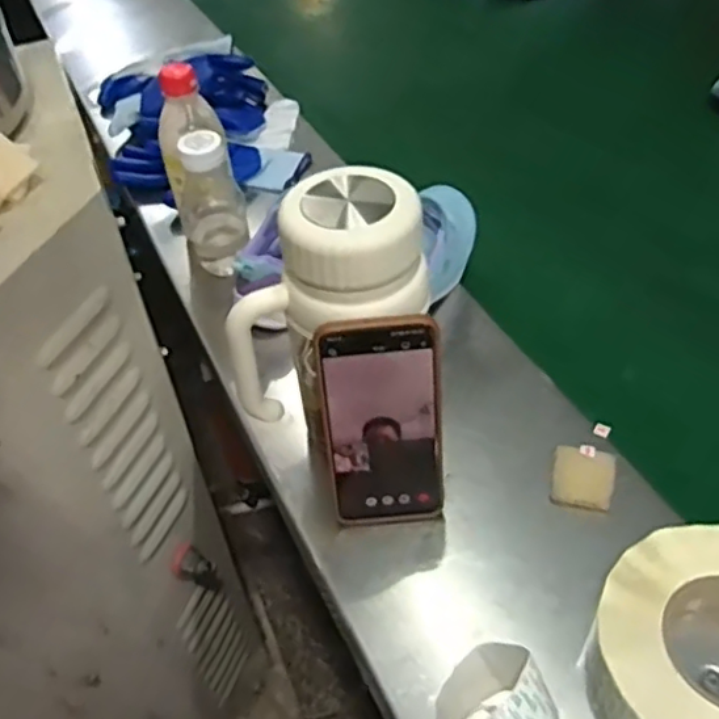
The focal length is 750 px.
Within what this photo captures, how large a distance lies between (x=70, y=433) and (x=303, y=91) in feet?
2.110

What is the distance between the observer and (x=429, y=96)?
1.037 m

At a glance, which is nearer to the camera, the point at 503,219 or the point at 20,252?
the point at 20,252

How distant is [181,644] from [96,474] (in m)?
0.317

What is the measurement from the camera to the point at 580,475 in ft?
1.783

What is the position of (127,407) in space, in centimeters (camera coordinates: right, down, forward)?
(-19.5, 4.0, 63.0)

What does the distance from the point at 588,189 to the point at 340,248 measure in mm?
552

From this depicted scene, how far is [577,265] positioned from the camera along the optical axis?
2.624 ft

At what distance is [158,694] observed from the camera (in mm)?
871

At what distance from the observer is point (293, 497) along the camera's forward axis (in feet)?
1.812

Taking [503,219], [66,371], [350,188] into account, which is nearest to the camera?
[350,188]

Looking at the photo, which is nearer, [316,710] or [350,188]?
[350,188]

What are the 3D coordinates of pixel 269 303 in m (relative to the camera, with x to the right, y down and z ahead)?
(-0.057, -0.035, 0.476)

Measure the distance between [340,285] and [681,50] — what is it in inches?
30.80

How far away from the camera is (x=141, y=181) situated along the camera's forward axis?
33.70 inches

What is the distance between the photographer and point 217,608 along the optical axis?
90.0 cm

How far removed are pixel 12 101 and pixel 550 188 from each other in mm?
582

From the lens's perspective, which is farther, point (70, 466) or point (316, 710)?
point (316, 710)

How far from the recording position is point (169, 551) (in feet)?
2.474

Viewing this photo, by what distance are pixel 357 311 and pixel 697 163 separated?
0.631 metres

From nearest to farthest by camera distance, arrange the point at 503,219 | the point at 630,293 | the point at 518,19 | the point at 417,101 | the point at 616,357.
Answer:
the point at 616,357
the point at 630,293
the point at 503,219
the point at 417,101
the point at 518,19

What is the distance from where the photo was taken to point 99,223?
1.791ft

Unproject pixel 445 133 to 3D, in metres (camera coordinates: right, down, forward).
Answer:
(0.110, -0.290, 0.968)
